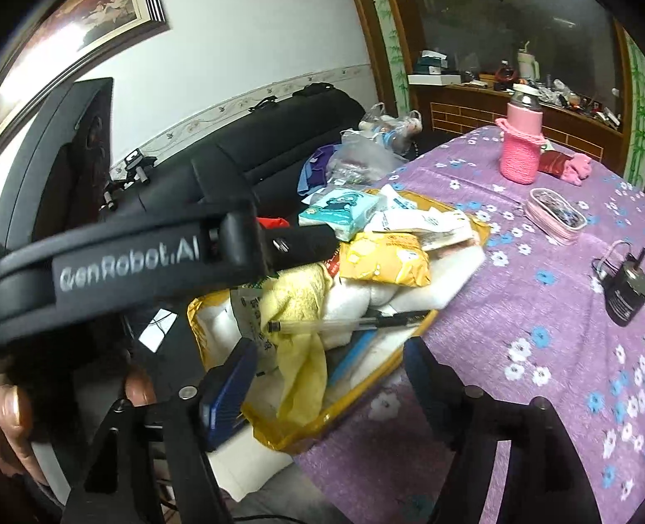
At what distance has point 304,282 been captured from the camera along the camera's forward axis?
0.615 feet

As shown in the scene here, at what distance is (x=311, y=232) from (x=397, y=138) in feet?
3.896

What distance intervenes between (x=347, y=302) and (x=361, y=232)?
67 mm

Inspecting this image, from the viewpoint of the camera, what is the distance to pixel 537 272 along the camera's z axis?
0.223 m

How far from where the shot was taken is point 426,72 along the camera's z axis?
1026mm

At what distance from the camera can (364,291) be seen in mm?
207

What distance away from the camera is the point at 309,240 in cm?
10.5

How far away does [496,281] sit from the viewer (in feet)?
0.766

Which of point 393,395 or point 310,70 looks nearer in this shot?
point 393,395

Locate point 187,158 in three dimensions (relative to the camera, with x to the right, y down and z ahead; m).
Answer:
(-0.584, -0.454, 0.936)

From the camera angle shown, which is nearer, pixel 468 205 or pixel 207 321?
pixel 207 321

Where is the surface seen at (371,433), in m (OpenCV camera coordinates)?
(0.037, 0.130, 0.161)

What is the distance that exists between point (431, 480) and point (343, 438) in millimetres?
77

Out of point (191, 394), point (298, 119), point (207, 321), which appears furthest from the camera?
point (298, 119)

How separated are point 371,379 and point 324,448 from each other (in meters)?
0.078

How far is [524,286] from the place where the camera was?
21.7cm

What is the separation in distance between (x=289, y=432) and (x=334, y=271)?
0.135 metres

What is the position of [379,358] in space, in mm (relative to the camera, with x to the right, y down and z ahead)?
(46, 78, 194)

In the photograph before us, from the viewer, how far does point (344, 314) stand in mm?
195

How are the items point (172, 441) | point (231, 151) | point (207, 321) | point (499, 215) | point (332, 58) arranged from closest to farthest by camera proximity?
1. point (172, 441)
2. point (207, 321)
3. point (499, 215)
4. point (231, 151)
5. point (332, 58)

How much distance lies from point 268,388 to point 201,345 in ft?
0.237

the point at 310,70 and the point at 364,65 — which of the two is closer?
the point at 310,70

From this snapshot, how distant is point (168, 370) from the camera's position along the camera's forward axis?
649 mm
